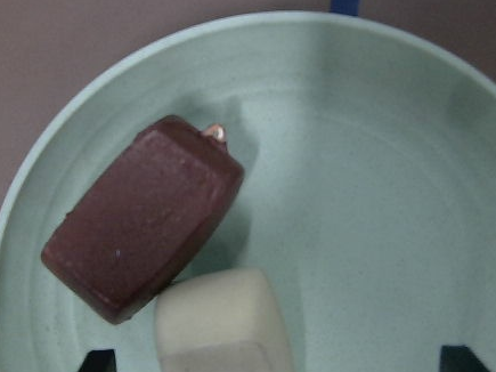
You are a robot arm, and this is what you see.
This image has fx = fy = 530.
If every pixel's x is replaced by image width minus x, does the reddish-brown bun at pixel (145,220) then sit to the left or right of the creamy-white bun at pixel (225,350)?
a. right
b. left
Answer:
a
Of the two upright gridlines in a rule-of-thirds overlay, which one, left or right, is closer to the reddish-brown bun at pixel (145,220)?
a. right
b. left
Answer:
b
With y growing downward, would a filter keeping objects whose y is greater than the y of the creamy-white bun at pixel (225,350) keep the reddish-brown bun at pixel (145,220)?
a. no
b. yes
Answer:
a
